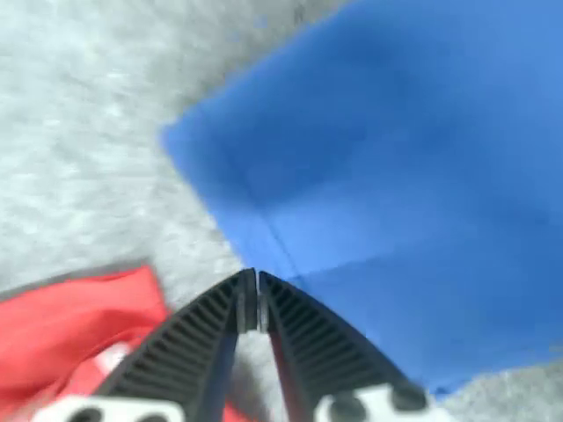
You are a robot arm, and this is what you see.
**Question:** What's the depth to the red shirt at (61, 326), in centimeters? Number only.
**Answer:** 17.9

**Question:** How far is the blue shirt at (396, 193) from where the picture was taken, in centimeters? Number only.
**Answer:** 15.1

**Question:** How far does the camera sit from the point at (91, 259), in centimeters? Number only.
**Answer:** 17.6

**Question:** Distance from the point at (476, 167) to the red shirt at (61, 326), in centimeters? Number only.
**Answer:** 18.6

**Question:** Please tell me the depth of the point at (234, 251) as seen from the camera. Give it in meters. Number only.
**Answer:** 0.167

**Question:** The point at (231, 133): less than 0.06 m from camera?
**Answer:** no

